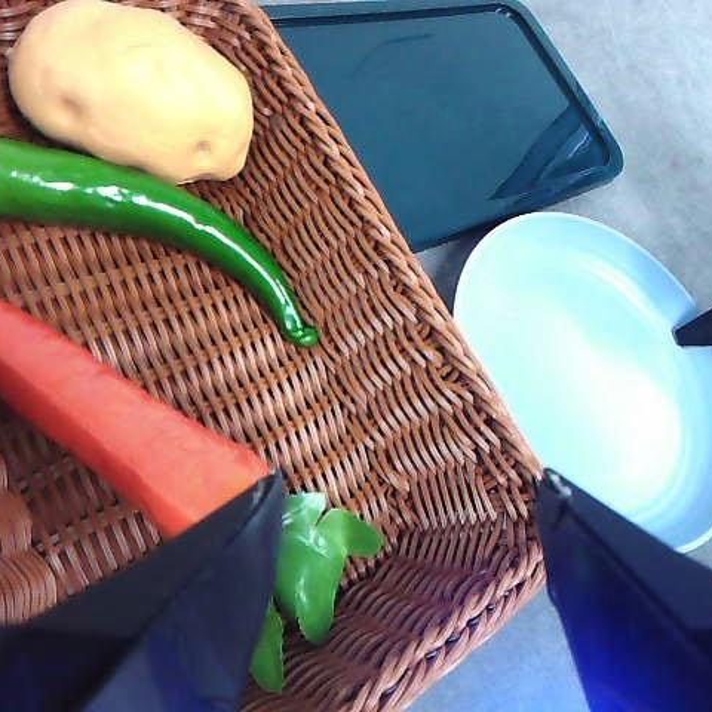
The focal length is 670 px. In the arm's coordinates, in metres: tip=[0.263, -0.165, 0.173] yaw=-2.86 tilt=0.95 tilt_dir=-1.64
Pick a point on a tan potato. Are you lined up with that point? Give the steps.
Tan potato: pixel (132, 89)
Spot straight below the gripper: (232, 630)
Offset right in the picture ≈ -0.072 m
Offset up in the picture ≈ 0.172 m
Picture right, in the arm's axes = (cos(yaw), sin(yaw)) = (cos(-2.86), sin(-2.86)) = (-0.961, -0.278)
Picture up, in the arm's axes = (-sin(yaw), cos(yaw)) = (0.278, -0.961)
Move = offset right × picture right + offset up × picture up = -0.072 × (-0.961, -0.278) + 0.172 × (0.278, -0.961) = (0.117, -0.145) m
New position = tip + move = (0.263, -0.165) + (0.117, -0.145) = (0.380, -0.310) m
Distance to move = √(0.117² + (-0.145)²) = 0.186 m
Lined up (within 0.02 m)? 0.186 ≥ 0.02, so no
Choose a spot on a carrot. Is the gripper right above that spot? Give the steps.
Carrot: pixel (73, 401)
Spot straight below the gripper: (232, 630)
Offset right in the picture ≈ -0.067 m
Offset up in the picture ≈ 0.063 m
Picture right, in the arm's axes = (cos(yaw), sin(yaw)) = (cos(-2.86), sin(-2.86)) = (-0.961, -0.278)
Picture up, in the arm's axes = (-sin(yaw), cos(yaw)) = (0.278, -0.961)
Move = offset right × picture right + offset up × picture up = -0.067 × (-0.961, -0.278) + 0.063 × (0.278, -0.961) = (0.082, -0.042) m
New position = tip + move = (0.263, -0.165) + (0.082, -0.042) = (0.345, -0.207) m
Distance to move = √(0.082² + (-0.042)²) = 0.092 m
Lined up (within 0.02 m)? 0.092 ≥ 0.02, so no
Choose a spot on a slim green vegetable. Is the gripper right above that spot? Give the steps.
Slim green vegetable: pixel (120, 209)
Spot straight below the gripper: (232, 630)
Offset right in the picture ≈ -0.068 m
Offset up in the picture ≈ 0.145 m
Picture right, in the arm's axes = (cos(yaw), sin(yaw)) = (cos(-2.86), sin(-2.86)) = (-0.961, -0.278)
Picture up, in the arm's axes = (-sin(yaw), cos(yaw)) = (0.278, -0.961)
Move = offset right × picture right + offset up × picture up = -0.068 × (-0.961, -0.278) + 0.145 × (0.278, -0.961) = (0.106, -0.120) m
New position = tip + move = (0.263, -0.165) + (0.106, -0.120) = (0.369, -0.285) m
Distance to move = √(0.106² + (-0.120)²) = 0.160 m
Lined up (within 0.02 m)? 0.160 ≥ 0.02, so no
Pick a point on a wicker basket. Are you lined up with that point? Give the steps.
Wicker basket: pixel (416, 429)
Spot straight below the gripper: (232, 630)
Offset right in the picture ≈ 0.061 m
Offset up in the picture ≈ 0.079 m
Picture right, in the arm's axes = (cos(yaw), sin(yaw)) = (cos(-2.86), sin(-2.86)) = (-0.961, -0.278)
Picture up, in the arm's axes = (-sin(yaw), cos(yaw)) = (0.278, -0.961)
Move = offset right × picture right + offset up × picture up = 0.061 × (-0.961, -0.278) + 0.079 × (0.278, -0.961) = (-0.037, -0.093) m
New position = tip + move = (0.263, -0.165) + (-0.037, -0.093) = (0.226, -0.258) m
Distance to move = √((-0.037)² + (-0.093)²) = 0.100 m
Lined up (within 0.02 m)? 0.100 ≥ 0.02, so no
